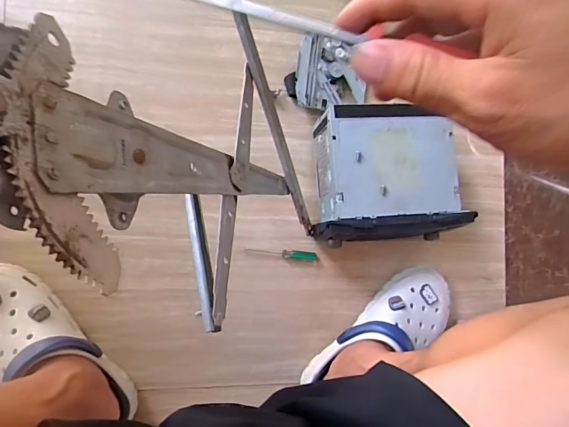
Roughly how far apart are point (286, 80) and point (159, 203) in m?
0.266

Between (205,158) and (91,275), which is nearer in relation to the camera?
(91,275)

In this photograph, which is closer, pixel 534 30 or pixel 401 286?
pixel 534 30

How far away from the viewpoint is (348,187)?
53.1 centimetres

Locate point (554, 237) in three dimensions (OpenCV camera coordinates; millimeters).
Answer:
(434, 39, 654)

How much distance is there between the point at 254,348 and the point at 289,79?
410 mm

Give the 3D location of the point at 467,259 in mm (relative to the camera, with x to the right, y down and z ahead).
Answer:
(295, 74, 658)

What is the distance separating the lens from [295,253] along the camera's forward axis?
0.621m

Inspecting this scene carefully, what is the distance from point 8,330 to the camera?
1.652 feet

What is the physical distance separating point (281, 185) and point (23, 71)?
0.374 metres

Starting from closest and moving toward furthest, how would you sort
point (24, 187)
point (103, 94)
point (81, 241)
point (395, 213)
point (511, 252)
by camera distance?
point (24, 187) → point (81, 241) → point (395, 213) → point (103, 94) → point (511, 252)

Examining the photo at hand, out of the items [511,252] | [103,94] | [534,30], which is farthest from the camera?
[511,252]

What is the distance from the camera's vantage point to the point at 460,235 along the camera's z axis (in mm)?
661

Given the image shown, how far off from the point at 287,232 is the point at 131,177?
1.120 ft

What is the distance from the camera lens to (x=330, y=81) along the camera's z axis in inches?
24.83

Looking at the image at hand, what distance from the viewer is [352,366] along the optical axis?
1.769 feet

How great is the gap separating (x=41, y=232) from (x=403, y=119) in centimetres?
45.2

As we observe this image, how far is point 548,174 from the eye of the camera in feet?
2.128

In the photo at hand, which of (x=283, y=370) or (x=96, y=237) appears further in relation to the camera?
(x=283, y=370)

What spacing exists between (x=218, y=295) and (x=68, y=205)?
7.42 inches

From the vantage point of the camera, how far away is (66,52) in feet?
0.839

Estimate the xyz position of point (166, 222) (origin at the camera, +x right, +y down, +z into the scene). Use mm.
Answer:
(-175, 13, 604)

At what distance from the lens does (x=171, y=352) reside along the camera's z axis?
1.955 feet
